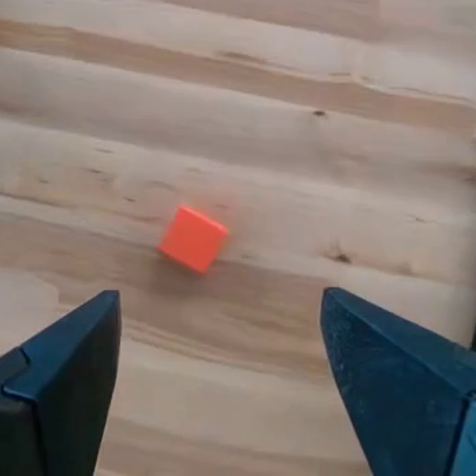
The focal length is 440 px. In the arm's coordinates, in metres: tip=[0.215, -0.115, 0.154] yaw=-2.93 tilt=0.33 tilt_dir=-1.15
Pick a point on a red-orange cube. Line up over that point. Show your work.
Red-orange cube: at (192, 244)
Spot straight below the gripper: (220, 253)
Gap right in the picture ≈ -0.016 m
Gap up in the picture ≈ 0.006 m
Picture right, in the arm's axes = (cos(yaw), sin(yaw)) = (cos(-2.93), sin(-2.93)) = (-0.978, -0.210)
Picture up, in the arm's axes = (-sin(yaw), cos(yaw)) = (0.210, -0.978)
Move = gap right * picture right + gap up * picture up = -0.016 * (-0.978, -0.210) + 0.006 * (0.210, -0.978) = (0.017, -0.003) m
Goal = tip + move = (0.215, -0.115) + (0.017, -0.003) = (0.232, -0.118) m
Length of the move = sqrt(0.017^2 + (-0.003)^2) = 0.017 m
Lined up before the move (within 0.02 m)? 0.017 < 0.02, so yes
